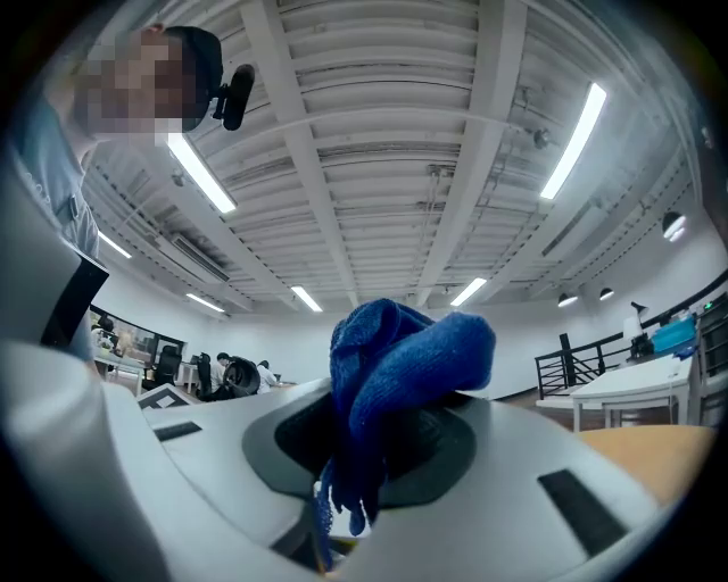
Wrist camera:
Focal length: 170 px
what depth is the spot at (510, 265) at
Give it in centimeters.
I'd say 270.2 centimeters.
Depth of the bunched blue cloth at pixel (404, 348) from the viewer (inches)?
Its depth is about 3.0 inches.
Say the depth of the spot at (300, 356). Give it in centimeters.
Maybe 364.3 centimeters.
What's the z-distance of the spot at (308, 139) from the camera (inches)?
It's 44.9 inches away.
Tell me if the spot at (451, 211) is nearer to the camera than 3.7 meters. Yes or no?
yes
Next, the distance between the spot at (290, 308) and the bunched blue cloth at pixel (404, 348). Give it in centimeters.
Around 451.4 centimeters, point to point.
